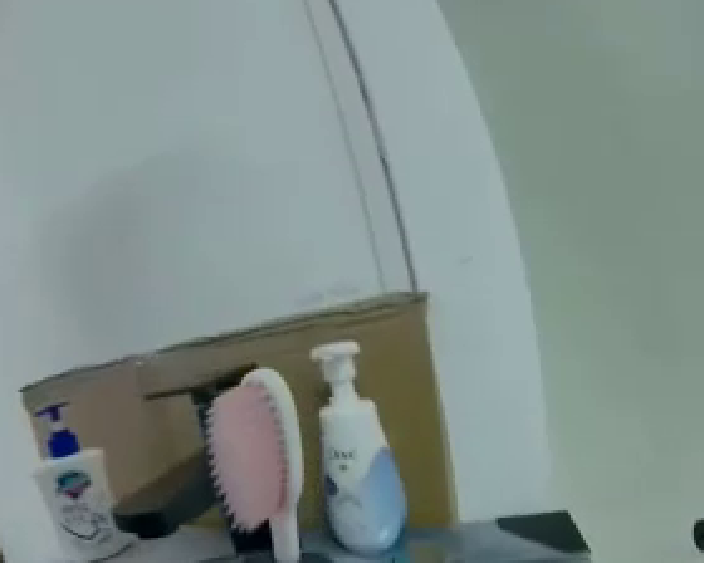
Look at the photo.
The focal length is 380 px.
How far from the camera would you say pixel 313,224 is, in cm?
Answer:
38.5 cm.
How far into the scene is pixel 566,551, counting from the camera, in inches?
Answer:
8.5 in.
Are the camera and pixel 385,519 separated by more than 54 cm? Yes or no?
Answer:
No.
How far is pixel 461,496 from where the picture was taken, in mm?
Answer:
309 mm.
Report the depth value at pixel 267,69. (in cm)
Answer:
40.9 cm.
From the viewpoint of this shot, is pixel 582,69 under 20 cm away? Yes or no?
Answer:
No.
